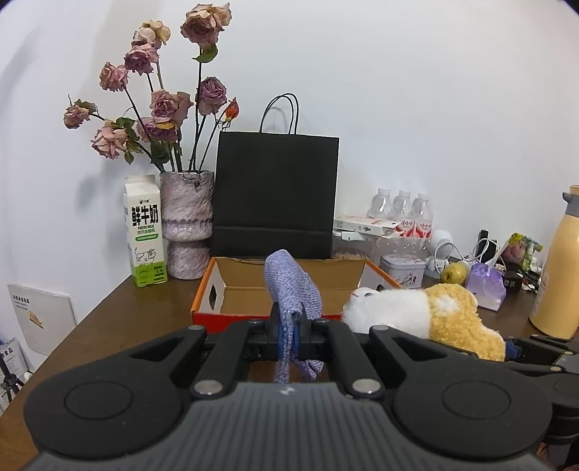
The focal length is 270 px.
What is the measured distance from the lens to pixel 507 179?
0.69 metres

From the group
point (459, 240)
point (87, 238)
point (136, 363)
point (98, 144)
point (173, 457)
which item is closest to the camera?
point (173, 457)

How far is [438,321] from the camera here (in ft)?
0.55

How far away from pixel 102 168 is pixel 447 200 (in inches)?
39.07

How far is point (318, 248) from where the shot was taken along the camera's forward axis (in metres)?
0.58

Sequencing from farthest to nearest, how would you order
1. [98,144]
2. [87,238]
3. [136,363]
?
[87,238] → [98,144] → [136,363]

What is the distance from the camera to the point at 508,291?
563mm

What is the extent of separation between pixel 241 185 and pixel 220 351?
493 mm

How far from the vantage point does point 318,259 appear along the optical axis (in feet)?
1.91

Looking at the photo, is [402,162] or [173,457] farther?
[402,162]

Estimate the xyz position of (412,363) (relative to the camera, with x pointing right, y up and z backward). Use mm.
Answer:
(36, -35, -67)

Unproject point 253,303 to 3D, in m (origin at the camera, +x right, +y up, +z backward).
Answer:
(-0.065, -0.117, -0.497)

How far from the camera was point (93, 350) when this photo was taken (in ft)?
0.97

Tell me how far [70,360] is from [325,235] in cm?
52.8

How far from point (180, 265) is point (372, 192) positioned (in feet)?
1.66

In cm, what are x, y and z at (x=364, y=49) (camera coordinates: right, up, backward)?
(20.4, 51.6, -57.2)

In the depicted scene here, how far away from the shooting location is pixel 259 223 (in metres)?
0.56

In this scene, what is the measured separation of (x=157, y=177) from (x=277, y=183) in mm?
311

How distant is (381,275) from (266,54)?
58.9 cm

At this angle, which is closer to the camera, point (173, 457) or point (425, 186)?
point (173, 457)

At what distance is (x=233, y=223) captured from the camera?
55.6cm

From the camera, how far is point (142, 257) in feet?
1.66

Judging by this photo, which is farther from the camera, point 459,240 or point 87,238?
point 459,240
